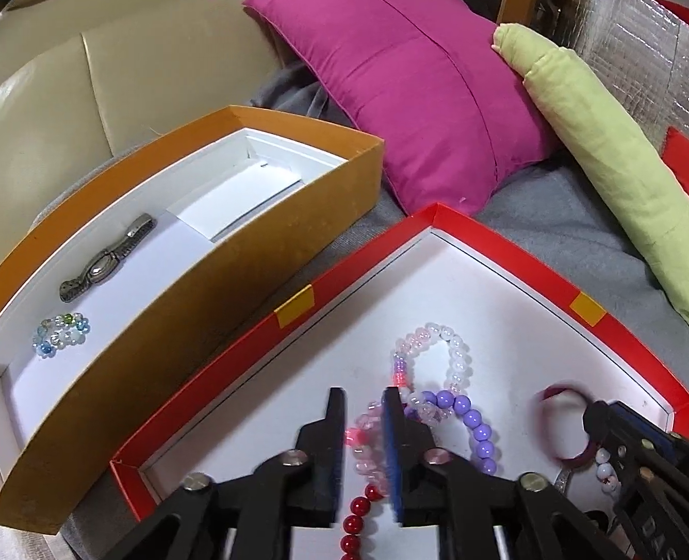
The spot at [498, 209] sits 281 mm from the camera.
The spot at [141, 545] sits 38 mm from the camera.
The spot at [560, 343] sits 175 mm from the camera.
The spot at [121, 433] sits 125 mm from the camera.
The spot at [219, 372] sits 139 mm from the camera.
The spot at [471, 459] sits 127 mm from the camera.
